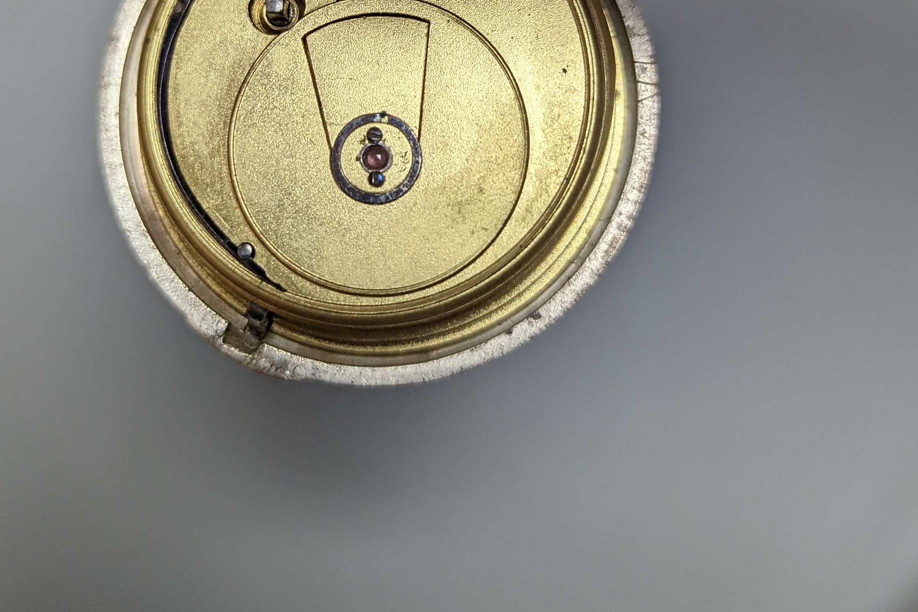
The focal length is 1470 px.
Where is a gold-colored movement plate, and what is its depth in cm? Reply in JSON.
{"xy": [395, 55], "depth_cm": 12.8}
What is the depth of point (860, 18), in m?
0.152
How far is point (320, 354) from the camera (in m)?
0.126
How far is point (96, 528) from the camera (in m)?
0.141
